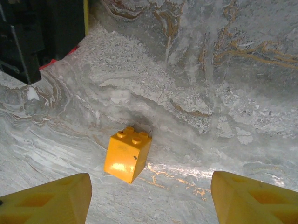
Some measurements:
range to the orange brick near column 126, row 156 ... 17 centimeters
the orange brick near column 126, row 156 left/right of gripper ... left
